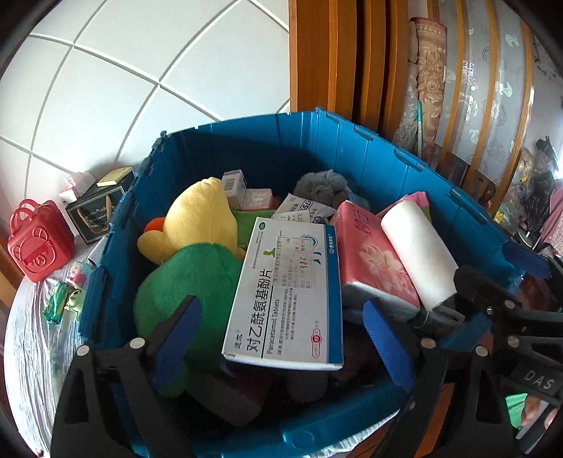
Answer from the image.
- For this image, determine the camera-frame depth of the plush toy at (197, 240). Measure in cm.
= 17.4
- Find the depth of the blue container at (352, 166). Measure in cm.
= 40.3
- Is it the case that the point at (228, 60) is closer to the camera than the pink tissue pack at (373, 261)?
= no
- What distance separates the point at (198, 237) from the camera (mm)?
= 175
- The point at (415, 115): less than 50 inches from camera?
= yes
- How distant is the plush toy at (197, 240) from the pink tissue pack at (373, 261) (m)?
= 0.151
